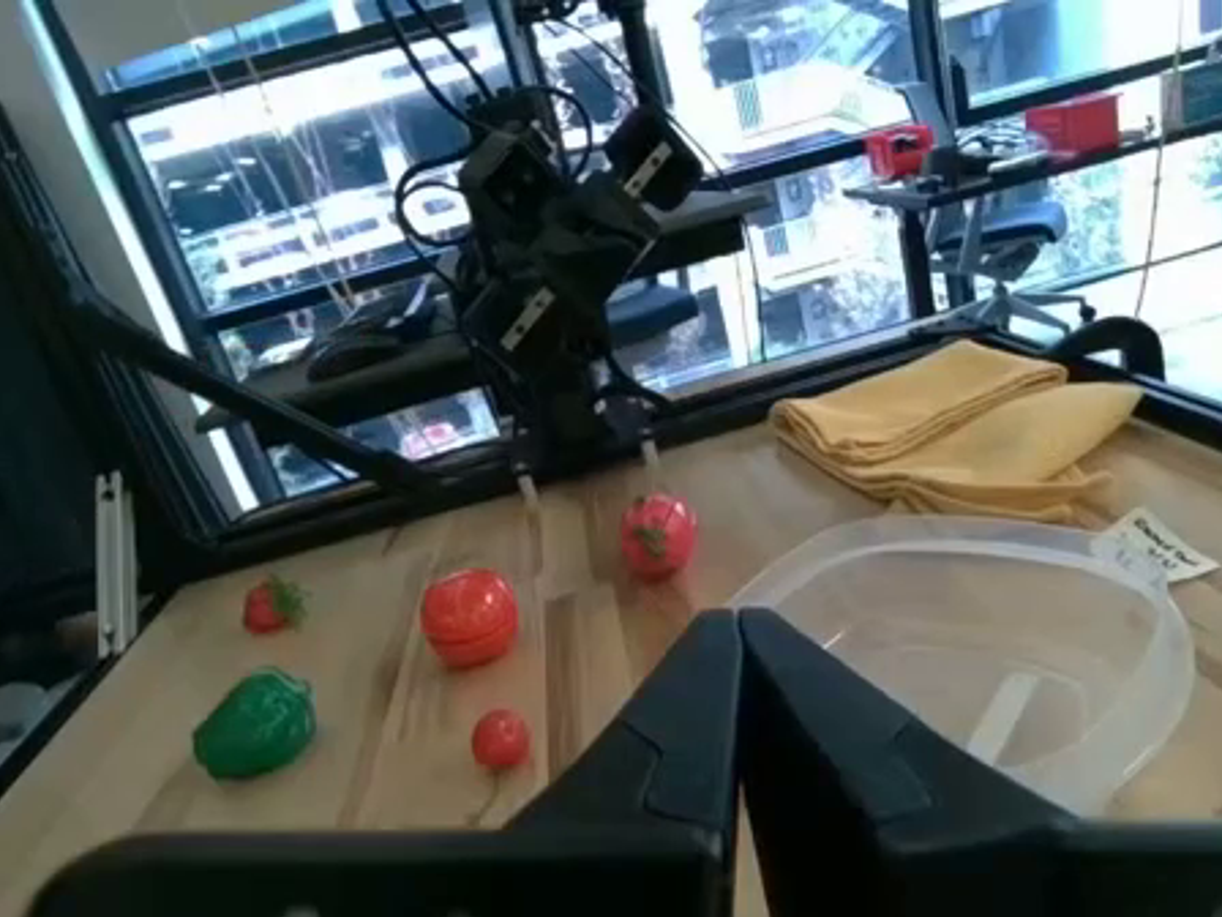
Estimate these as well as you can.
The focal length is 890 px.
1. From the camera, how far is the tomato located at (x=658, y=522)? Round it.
53 cm
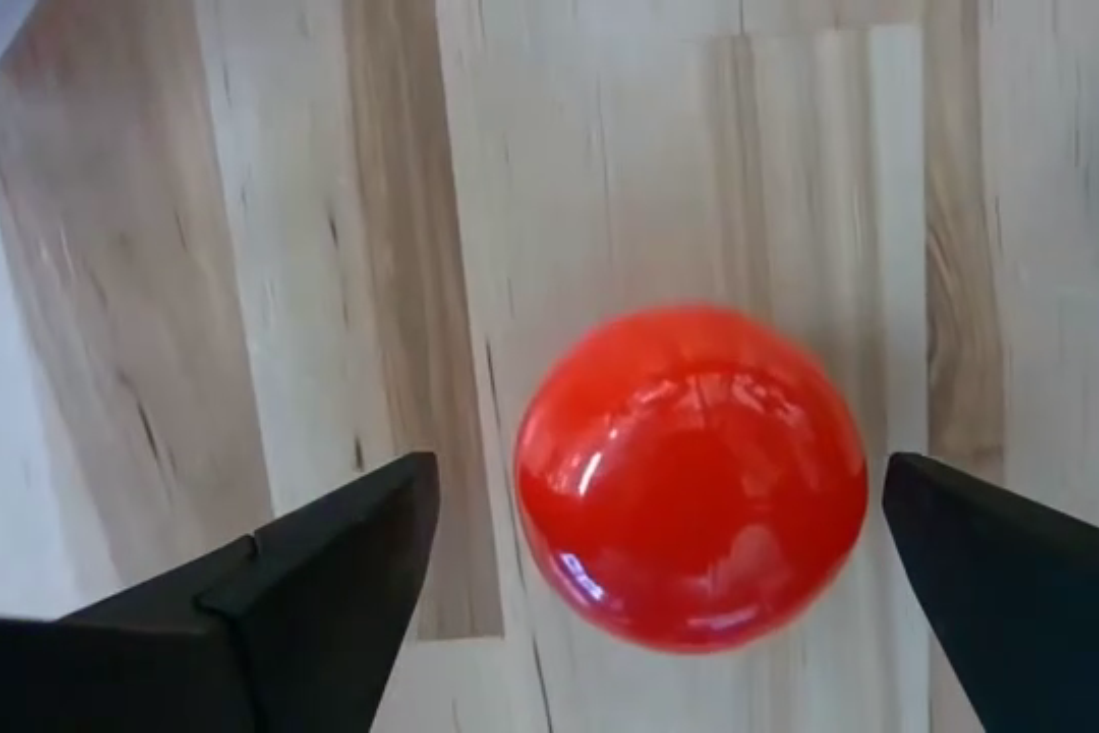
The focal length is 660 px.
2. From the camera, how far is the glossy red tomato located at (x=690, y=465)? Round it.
9 cm
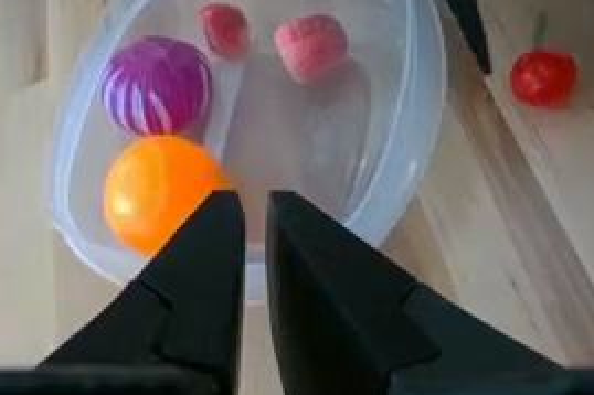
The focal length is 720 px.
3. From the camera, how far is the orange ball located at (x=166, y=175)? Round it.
30 cm
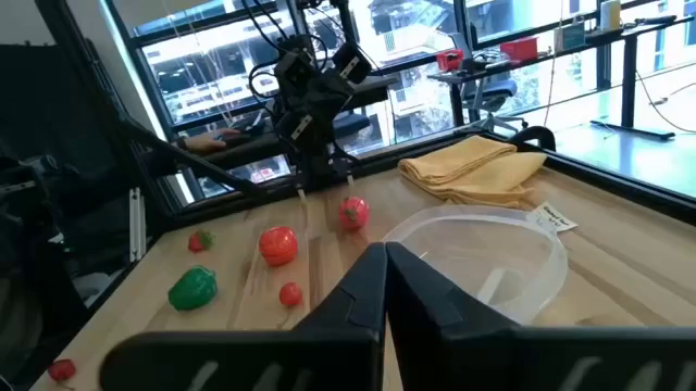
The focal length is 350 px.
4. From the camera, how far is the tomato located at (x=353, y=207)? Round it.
53 cm
